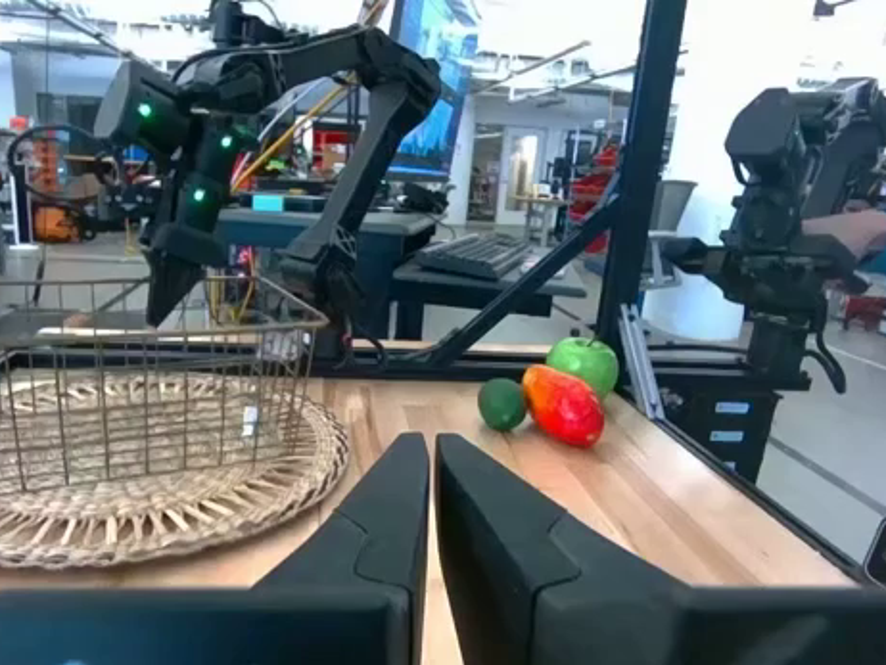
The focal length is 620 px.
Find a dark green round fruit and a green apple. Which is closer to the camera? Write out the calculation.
Dark green round fruit: at (499, 399), depth ≈ 47.0 cm
Green apple: at (582, 355), depth ≈ 52.9 cm
Depths: 47.0 < 52.9
Closer: dark green round fruit
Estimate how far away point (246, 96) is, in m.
0.52
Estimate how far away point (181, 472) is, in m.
0.39
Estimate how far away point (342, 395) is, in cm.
51.5
